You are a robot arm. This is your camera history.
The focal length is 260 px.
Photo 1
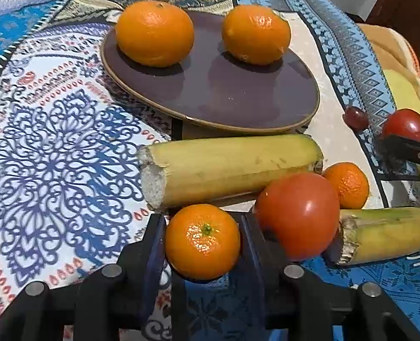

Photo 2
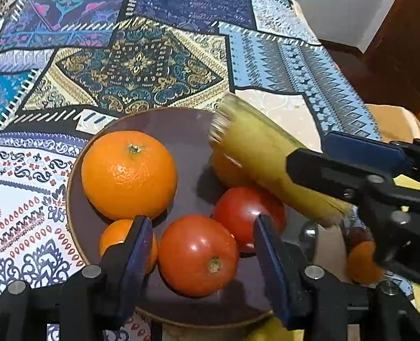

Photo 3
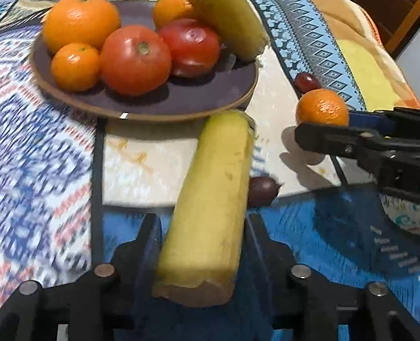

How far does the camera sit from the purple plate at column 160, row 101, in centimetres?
approx. 17.4 cm
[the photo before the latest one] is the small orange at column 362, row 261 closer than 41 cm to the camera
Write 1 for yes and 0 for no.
1
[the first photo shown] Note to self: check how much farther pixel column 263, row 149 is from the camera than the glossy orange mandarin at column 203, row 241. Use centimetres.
approx. 3.8 cm
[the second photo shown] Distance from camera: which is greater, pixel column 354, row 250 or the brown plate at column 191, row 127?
the brown plate at column 191, row 127
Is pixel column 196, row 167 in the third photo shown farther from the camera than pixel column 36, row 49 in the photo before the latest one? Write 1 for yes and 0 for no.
0
